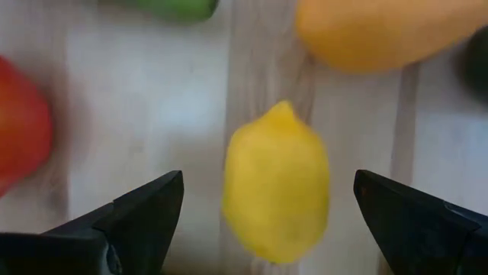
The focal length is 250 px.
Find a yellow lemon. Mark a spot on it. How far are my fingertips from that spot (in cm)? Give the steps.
Where the fingertips would meet: at (269, 183), depth: about 11.0 cm
Yellow lemon: at (276, 183), depth: about 10.8 cm
Ahead = object depth - fingertip depth = 10.8 - 11.0 = -0.2 cm
Right of the fingertips: about 0.3 cm
Down from the fingertips: about 0.0 cm
Distance = sqrt(ahead^2 + right^2 + down^2) = sqrt((-0.2)^2 + 0.3^2 + 0.0^2) = 0.4 cm
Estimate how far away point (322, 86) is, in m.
0.129
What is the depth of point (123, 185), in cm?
13.8
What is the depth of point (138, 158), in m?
0.136
